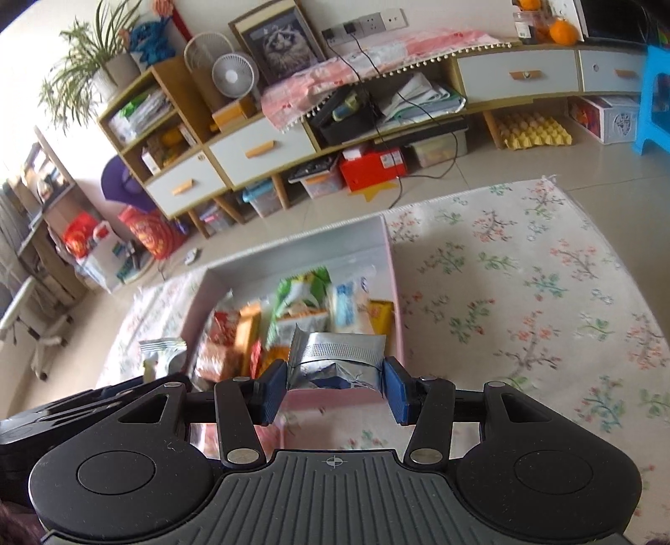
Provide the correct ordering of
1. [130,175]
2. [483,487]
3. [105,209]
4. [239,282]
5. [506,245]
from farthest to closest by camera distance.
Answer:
[105,209]
[130,175]
[239,282]
[506,245]
[483,487]

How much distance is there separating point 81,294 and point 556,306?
2737 mm

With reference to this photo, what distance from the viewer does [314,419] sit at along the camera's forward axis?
0.258 meters

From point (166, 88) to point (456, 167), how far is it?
107.0cm

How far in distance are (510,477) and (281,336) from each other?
22.4cm

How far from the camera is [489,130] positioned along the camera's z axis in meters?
0.935

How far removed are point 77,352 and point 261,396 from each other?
2011 millimetres

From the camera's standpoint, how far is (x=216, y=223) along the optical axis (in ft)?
4.371

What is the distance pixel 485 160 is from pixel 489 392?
3.586 ft

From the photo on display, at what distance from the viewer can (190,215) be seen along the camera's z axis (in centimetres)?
128.0

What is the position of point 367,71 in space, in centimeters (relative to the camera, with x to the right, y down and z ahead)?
(9.7, -67.0, 79.0)

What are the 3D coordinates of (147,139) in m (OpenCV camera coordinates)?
(-0.815, -0.649, 1.060)

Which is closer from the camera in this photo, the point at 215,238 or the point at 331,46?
the point at 331,46

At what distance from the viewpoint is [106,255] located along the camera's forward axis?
1.466 m

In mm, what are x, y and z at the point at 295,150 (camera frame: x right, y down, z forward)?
(-144, -490, 1020)

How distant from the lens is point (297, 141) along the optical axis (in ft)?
3.249

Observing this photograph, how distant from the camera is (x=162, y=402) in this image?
0.079 m

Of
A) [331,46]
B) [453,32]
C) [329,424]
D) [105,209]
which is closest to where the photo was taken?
[329,424]

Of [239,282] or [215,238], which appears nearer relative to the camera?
[239,282]

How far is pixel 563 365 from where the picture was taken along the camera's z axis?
0.196 m

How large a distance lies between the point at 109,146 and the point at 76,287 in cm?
126.8

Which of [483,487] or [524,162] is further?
[524,162]

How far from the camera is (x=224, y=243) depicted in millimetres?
1285
